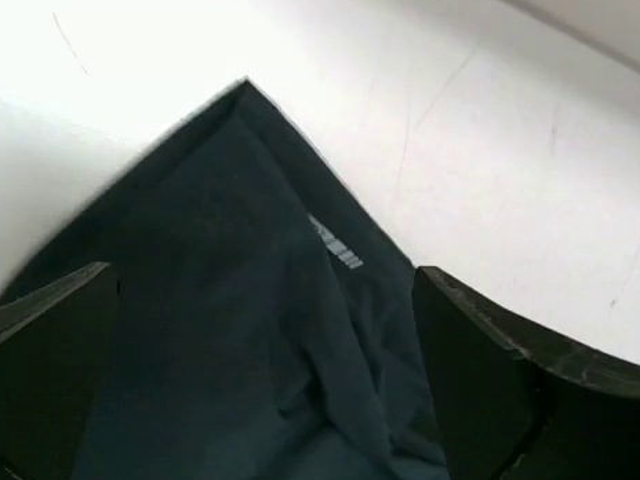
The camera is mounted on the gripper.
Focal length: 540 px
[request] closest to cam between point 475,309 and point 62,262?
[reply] point 475,309
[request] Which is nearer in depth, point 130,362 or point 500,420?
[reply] point 500,420
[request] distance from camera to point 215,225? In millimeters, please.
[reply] 294 mm
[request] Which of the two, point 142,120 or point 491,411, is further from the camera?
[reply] point 142,120
